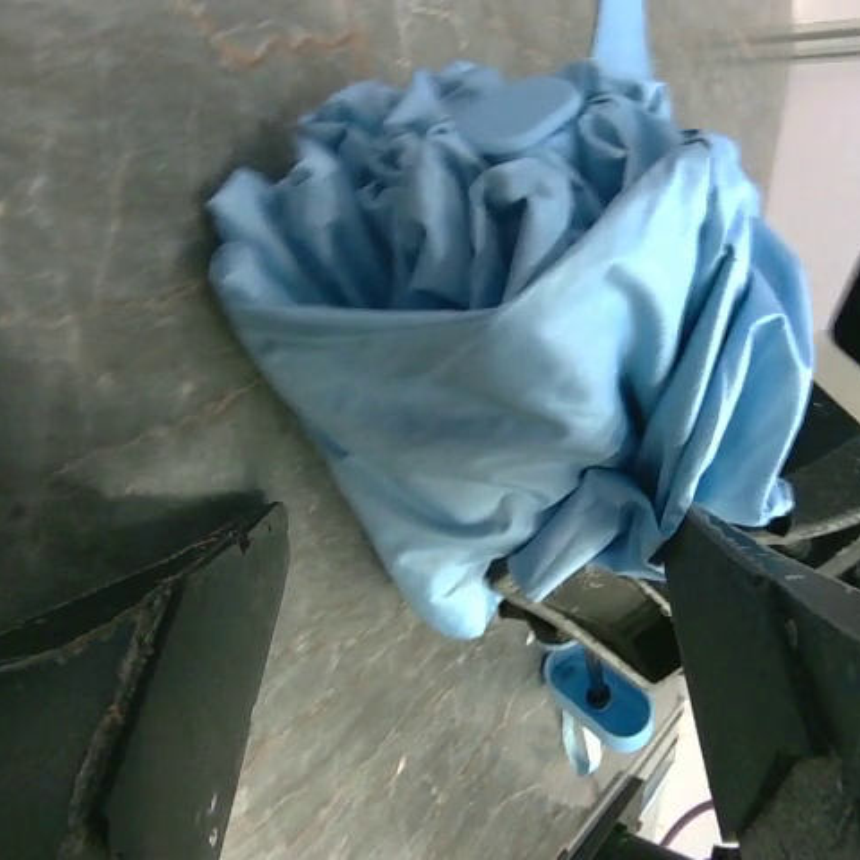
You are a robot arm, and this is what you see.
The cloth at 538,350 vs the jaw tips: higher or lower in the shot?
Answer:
higher
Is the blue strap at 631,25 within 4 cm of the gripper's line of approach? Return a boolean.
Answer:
false
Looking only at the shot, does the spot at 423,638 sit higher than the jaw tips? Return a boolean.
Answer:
false
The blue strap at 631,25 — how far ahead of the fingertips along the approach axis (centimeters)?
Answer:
23.6
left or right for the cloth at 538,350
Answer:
right
